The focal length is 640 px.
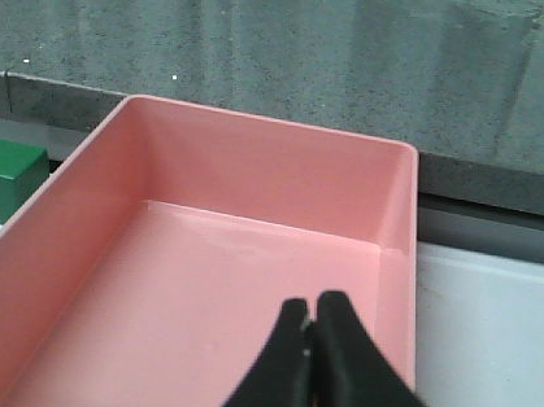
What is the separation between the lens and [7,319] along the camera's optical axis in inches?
15.30

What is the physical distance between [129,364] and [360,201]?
0.223 meters

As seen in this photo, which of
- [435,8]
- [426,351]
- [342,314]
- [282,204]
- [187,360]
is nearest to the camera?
[342,314]

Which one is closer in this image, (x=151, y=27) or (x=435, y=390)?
(x=435, y=390)

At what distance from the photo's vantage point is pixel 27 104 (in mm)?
559

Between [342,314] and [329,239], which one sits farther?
[329,239]

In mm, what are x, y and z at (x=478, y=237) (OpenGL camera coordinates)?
(183, -31, -562)

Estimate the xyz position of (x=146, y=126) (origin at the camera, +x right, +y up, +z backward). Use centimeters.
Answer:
(-10.3, 6.4, -52.9)

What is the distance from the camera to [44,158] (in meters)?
0.546

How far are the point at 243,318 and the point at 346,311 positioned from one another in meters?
0.369

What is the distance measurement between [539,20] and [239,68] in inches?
19.22

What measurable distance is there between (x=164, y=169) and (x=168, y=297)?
12.4cm

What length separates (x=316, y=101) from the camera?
22.40 inches

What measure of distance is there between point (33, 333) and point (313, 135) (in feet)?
0.798

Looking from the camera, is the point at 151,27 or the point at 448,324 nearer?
the point at 448,324

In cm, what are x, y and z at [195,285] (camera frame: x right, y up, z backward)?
(-5.7, -6.2, -49.0)

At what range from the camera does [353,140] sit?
0.501 m

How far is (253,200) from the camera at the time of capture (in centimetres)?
55.3

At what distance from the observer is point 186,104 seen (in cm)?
51.4

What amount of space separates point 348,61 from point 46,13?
31.5 cm

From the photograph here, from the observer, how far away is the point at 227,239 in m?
0.539

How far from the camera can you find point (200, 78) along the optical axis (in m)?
0.583

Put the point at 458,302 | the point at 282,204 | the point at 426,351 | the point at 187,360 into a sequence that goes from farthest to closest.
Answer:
the point at 282,204, the point at 458,302, the point at 426,351, the point at 187,360
